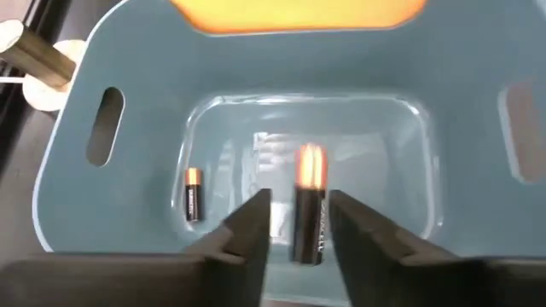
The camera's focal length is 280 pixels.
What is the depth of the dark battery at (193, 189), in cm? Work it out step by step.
Real span ≈ 4.9 cm
Opposite edges: (193, 168), (193, 221)
Span in the image = 221 - 168 = 53 px
Distance = focal length * real span / span in the image = 280 * 4.9 / 53 = 25.9 cm
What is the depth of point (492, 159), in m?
0.18
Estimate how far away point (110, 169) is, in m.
0.20
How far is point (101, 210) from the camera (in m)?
0.19
